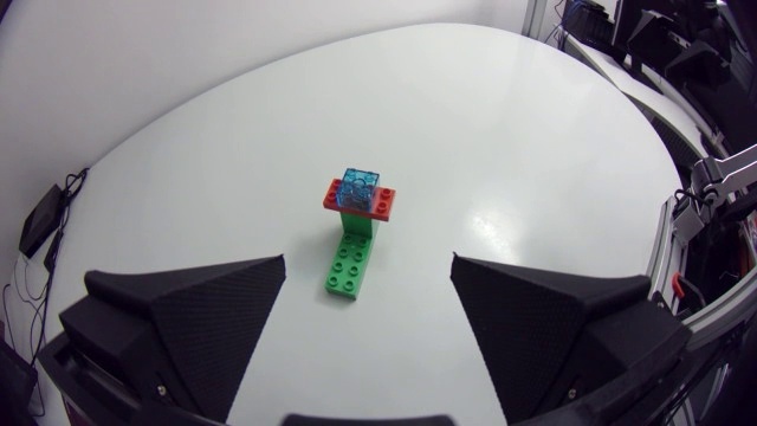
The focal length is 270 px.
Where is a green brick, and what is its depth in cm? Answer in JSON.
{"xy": [353, 250], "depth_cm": 27.0}
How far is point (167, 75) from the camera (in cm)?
47.3
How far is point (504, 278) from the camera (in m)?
0.07
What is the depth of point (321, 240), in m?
0.30
